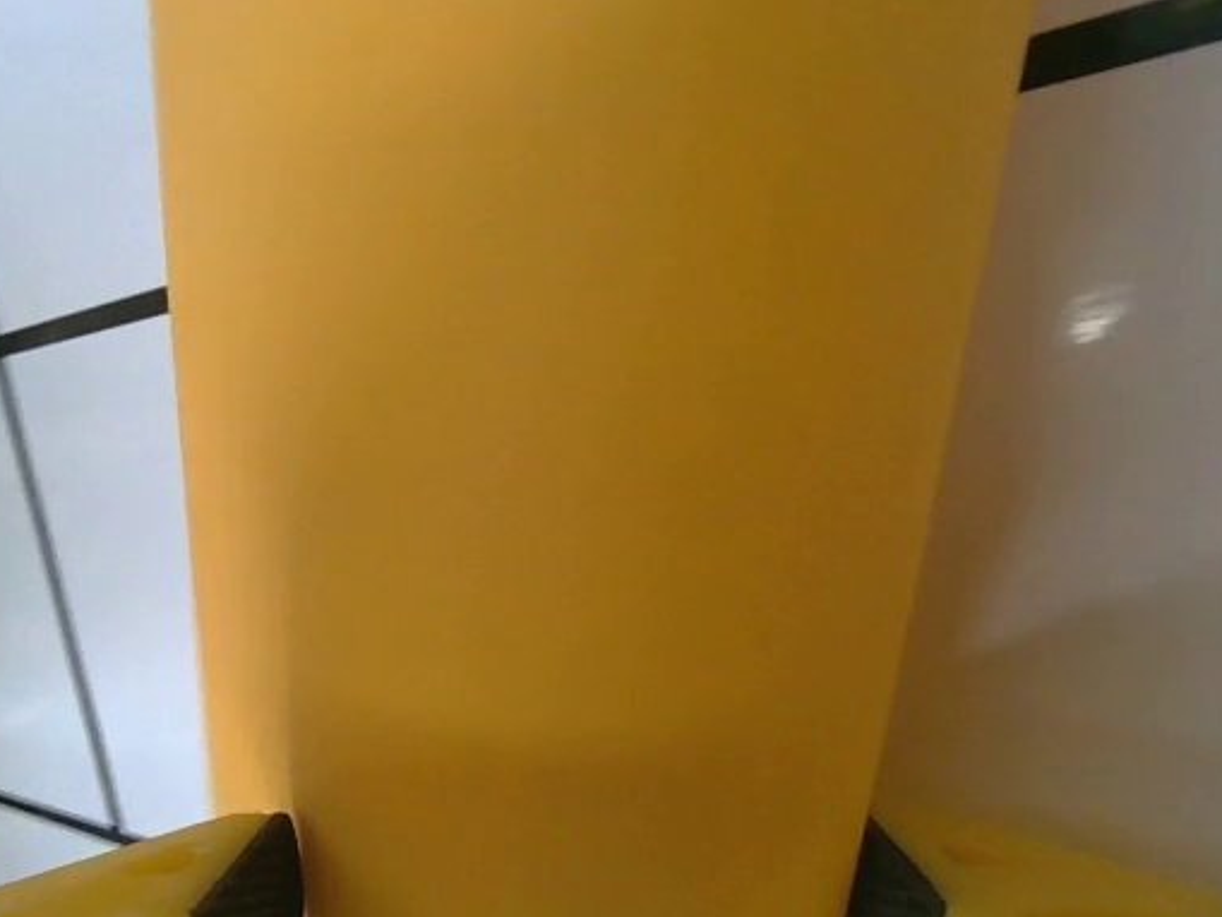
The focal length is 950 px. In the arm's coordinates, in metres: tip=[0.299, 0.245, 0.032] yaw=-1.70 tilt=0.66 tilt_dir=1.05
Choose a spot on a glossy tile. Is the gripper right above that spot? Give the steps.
Glossy tile: at (1110, 654)
Going straight down, the gripper lands at: (562, 857)
Offset right in the image ≈ 0.042 m
Offset up in the image ≈ 0.024 m
Image right, in the arm's axes = (cos(yaw), sin(yaw)) = (cos(-1.70), sin(-1.70)) = (-0.129, -0.992)
Image up, in the arm's axes = (-sin(yaw), cos(yaw)) = (0.992, -0.129)
Move = offset right · image right + offset up · image up = 0.042 · (-0.129, -0.992) + 0.024 · (0.992, -0.129) = (0.018, -0.045) m
Goal = tip + move = (0.299, 0.245) + (0.018, -0.045) = (0.317, 0.200) m
Distance to move = √(0.018² + (-0.045)²) = 0.048 m
Lined up (within 0.02 m)? 0.048 ≥ 0.02, so no
